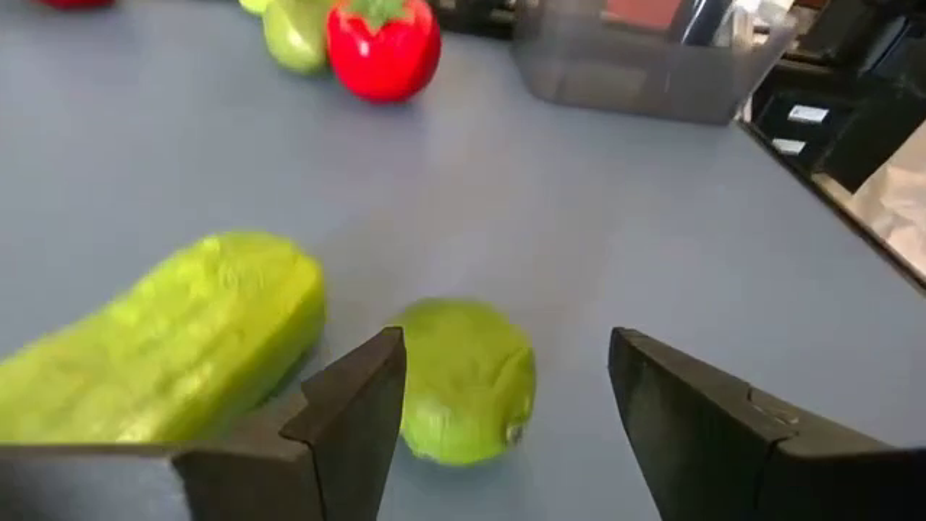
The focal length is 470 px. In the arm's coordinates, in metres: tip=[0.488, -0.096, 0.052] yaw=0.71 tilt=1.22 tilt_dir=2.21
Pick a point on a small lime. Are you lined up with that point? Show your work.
Small lime: pixel (463, 379)
Going straight down, the gripper lands at: (489, 399)
Gap right in the image ≈ -0.007 m
Gap up in the image ≈ 0.005 m
Image right, in the arm's axes = (cos(yaw), sin(yaw)) = (cos(0.71), sin(0.71)) = (0.758, 0.652)
Image up, in the arm's axes = (-sin(yaw), cos(yaw)) = (-0.652, 0.758)
Move = gap right × image right + gap up × image up = -0.007 × (0.758, 0.652) + 0.005 × (-0.652, 0.758) = (-0.009, -0.001) m
New position = tip + move = (0.488, -0.096) + (-0.009, -0.001) = (0.479, -0.097) m
Length of the move = √((-0.009)² + (-0.001)²) = 0.009 m
Lined up (within 0.02 m)? 0.009 < 0.02, so yes
